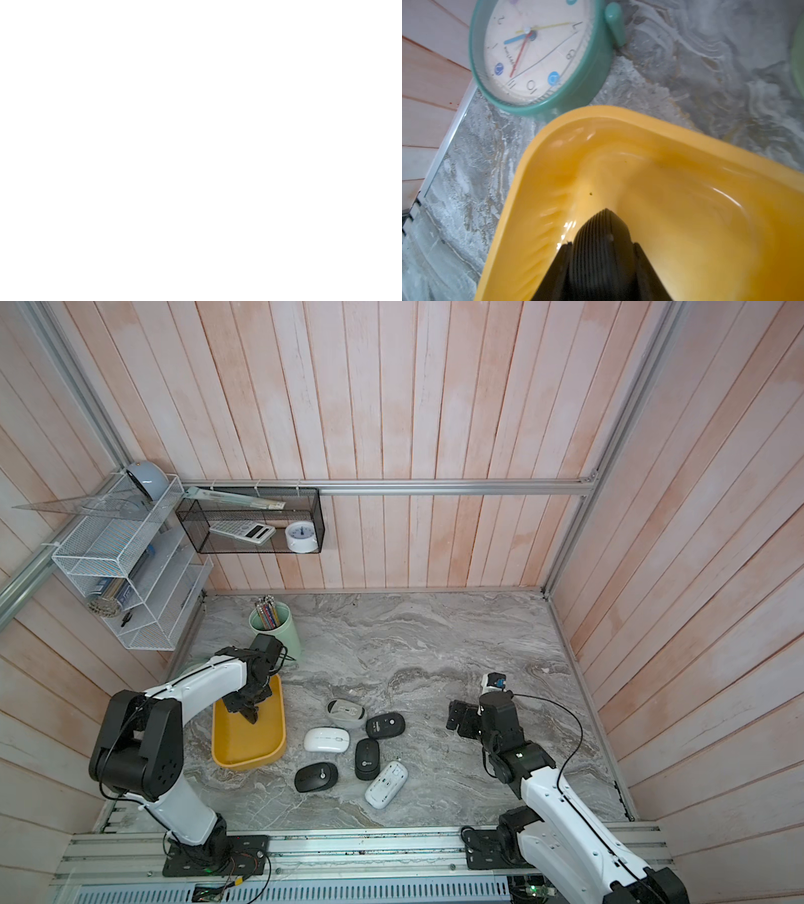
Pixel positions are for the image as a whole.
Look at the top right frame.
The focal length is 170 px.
Quick check: fingertips to the teal alarm clock seen at (540, 51), along the approach axis, how far?
=> Close to 88 millimeters.
For alignment with the teal alarm clock seen at (540, 51), would you move the gripper left or right?
=> Left.
How much do I need to move up or down, in my own frame, to center the gripper on the teal alarm clock seen at (540, 51)?
=> Move 95 millimeters up.
